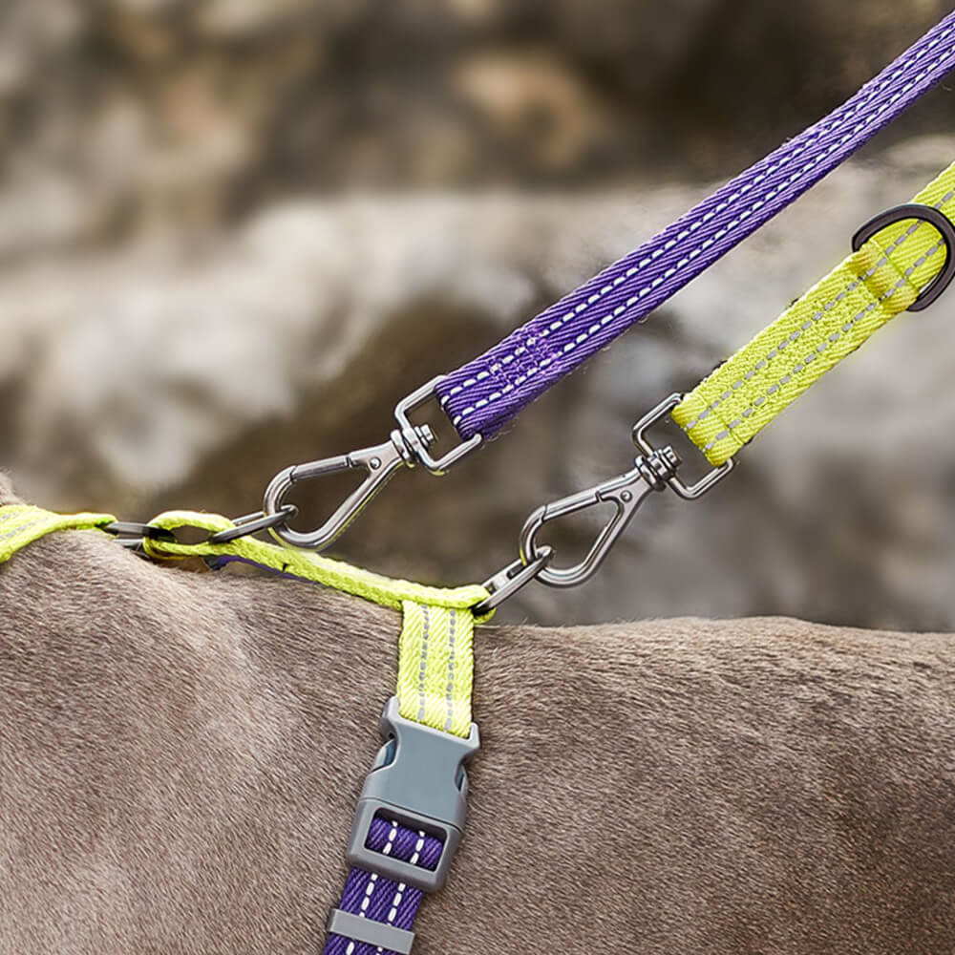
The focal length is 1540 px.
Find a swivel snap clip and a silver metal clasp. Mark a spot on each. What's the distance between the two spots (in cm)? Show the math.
Swivel snap clip: at (367, 461), depth ~ 41.7 cm
Silver metal clasp: at (605, 492), depth ~ 42.5 cm
Difference in the image plane ~ 6.6 cm
Depth difference = 42.5 - 41.7 = 0.8 cm
Total distance = sqrt(difference in the image plane**2 + depth difference**2) = sqrt(6.6**2 + 0.8**2) = 6.6 cm
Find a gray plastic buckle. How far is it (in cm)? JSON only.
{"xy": [413, 795], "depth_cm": 39.1}
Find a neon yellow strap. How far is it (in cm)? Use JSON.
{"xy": [304, 565], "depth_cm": 43.2}
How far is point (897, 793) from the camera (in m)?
0.42
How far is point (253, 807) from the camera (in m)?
0.40
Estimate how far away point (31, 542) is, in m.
0.41
